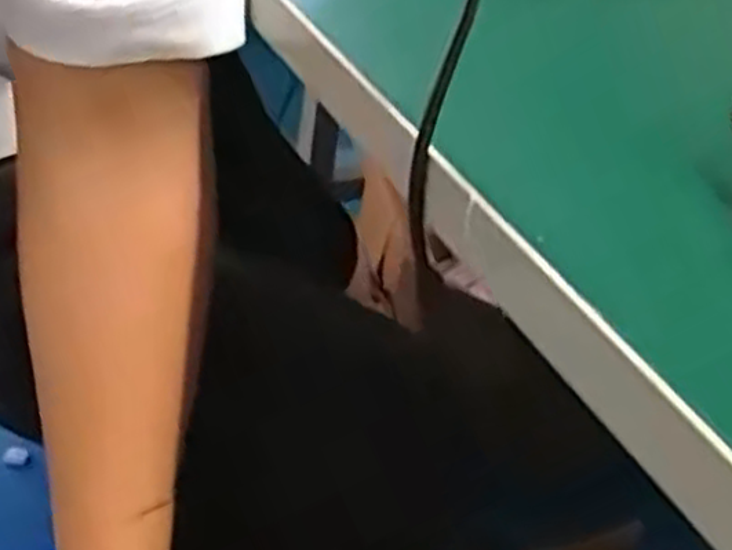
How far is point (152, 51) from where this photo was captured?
336 millimetres

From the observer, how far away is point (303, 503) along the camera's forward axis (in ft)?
1.620

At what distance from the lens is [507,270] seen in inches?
8.89

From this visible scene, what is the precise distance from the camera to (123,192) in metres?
0.354

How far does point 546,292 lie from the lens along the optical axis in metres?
0.215

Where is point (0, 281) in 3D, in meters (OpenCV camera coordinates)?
(-0.171, 0.004, 0.421)

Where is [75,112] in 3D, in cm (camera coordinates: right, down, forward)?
(-10.9, -5.9, 34.6)

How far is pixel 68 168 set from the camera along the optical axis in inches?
13.91

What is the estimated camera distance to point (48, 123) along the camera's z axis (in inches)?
13.87

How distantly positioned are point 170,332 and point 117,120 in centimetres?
8.6

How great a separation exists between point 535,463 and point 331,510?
0.147 metres

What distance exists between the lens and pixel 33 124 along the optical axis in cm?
35.7

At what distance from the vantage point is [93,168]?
13.81 inches

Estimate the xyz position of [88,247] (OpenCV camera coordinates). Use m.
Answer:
(-0.111, -0.010, 0.362)
